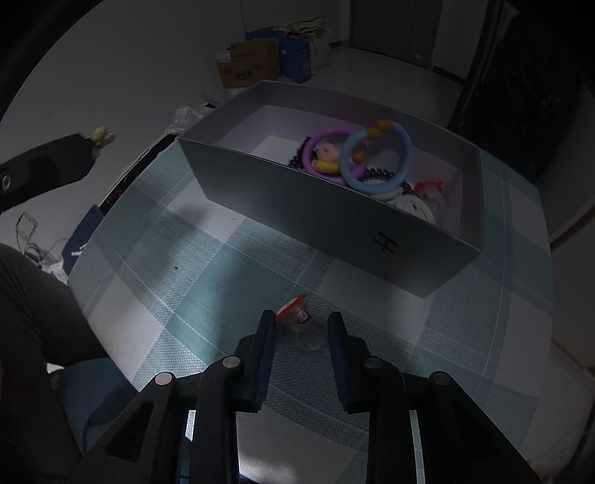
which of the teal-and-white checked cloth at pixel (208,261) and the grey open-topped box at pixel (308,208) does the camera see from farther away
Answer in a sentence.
Given the teal-and-white checked cloth at pixel (208,261) and the grey open-topped box at pixel (308,208), the farther one from the lens is the teal-and-white checked cloth.
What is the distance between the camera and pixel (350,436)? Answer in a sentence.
In camera coordinates, pixel (350,436) has a depth of 9.8 cm.
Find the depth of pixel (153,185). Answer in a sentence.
The depth of pixel (153,185) is 18.5 cm.
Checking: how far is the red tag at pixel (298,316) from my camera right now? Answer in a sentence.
The distance between the lens and the red tag at pixel (298,316) is 11.7 cm.
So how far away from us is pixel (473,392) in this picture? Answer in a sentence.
Measured from the camera, pixel (473,392) is 10.0 cm away.
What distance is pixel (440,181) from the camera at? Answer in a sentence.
From the viewpoint of this photo, pixel (440,181) is 15.2 cm away.
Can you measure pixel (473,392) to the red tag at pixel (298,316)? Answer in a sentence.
Between pixel (473,392) and the red tag at pixel (298,316), the distance is 13.0 cm.
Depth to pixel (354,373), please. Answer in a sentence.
Pixel (354,373) appears at a camera distance of 7.1 cm.
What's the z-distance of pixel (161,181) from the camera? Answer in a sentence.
From where the picture was taken, pixel (161,181) is about 18.7 cm away.
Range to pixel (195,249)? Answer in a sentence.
The depth of pixel (195,249) is 15.3 cm.
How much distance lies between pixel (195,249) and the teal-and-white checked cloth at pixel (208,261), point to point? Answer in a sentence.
The Euclidean distance from pixel (195,249) to the teal-and-white checked cloth at pixel (208,261) measures 1.6 cm.
